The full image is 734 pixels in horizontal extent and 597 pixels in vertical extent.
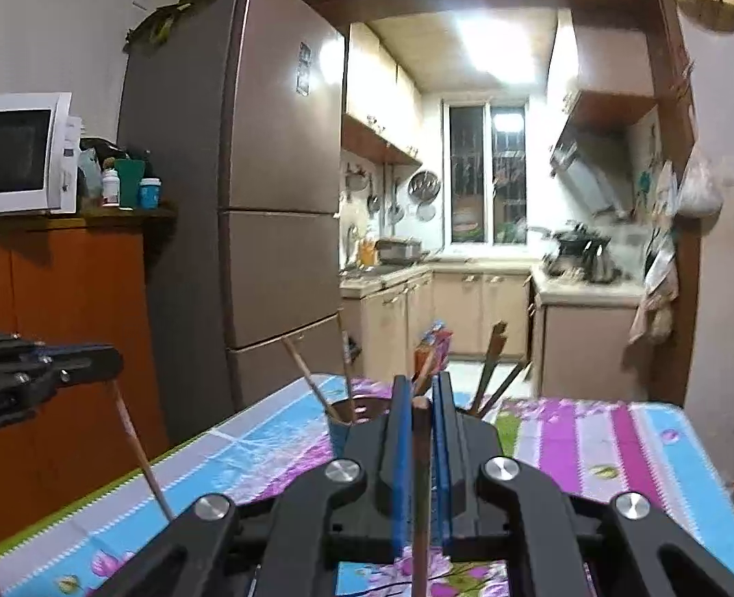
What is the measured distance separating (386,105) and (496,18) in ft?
3.050

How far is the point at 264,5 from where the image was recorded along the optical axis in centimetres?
96.2

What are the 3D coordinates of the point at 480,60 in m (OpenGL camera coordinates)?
(0.796, 1.774, -2.688)

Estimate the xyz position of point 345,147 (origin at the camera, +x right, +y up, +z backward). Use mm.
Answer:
(-173, 1071, -2875)

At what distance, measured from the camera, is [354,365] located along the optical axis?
1974 mm

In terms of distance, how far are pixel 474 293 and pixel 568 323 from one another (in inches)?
61.12

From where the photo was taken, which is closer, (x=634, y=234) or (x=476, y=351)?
(x=634, y=234)

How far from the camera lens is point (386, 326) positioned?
2.273 m

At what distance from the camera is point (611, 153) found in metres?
1.983

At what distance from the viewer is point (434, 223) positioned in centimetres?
362.6

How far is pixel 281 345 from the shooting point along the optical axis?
3.996 ft

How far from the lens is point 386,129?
2.607 metres

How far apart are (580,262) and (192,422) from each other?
6.422 ft

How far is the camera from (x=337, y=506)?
2.92 inches

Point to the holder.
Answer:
[342,430]

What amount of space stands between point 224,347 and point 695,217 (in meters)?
1.572

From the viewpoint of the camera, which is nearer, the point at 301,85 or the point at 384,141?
the point at 301,85

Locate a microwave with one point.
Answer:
(0, 153)
